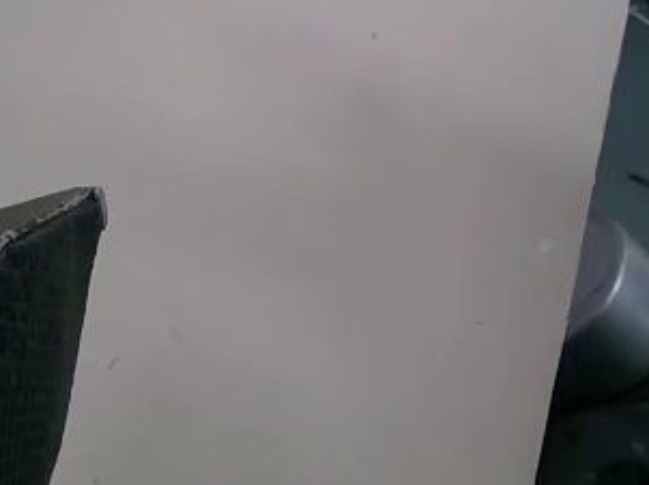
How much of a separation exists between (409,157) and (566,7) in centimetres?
9.1

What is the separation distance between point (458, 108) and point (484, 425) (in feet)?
0.238

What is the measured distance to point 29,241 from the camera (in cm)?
7.9

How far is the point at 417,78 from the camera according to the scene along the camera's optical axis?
18.8cm

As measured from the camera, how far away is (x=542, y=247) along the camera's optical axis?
184 millimetres

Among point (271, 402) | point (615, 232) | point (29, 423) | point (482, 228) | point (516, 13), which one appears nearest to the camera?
point (29, 423)

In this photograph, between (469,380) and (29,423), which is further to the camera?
(469,380)

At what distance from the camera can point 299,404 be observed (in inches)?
5.45

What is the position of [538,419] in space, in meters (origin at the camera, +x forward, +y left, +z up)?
(0.162, -0.040, -0.033)

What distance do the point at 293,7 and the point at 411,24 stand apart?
3.2 cm

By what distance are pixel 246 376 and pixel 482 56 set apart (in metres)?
0.108

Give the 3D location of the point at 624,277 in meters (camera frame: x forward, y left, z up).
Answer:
(0.338, -0.119, -0.013)

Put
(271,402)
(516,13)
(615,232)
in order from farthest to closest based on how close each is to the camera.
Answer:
1. (615,232)
2. (516,13)
3. (271,402)

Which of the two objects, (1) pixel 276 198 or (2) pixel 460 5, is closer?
(1) pixel 276 198

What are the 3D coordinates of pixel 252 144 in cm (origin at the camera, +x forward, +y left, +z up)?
(15.7, 1.3, 1.8)

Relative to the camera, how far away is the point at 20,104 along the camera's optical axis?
5.40 inches

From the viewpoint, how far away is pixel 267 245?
0.488 feet

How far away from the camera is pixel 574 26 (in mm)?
231

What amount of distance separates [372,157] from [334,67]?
0.022 meters

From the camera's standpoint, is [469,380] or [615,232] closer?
[469,380]

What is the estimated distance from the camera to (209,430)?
128 mm

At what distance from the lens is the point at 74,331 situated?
9.2cm

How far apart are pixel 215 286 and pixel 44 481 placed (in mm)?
59
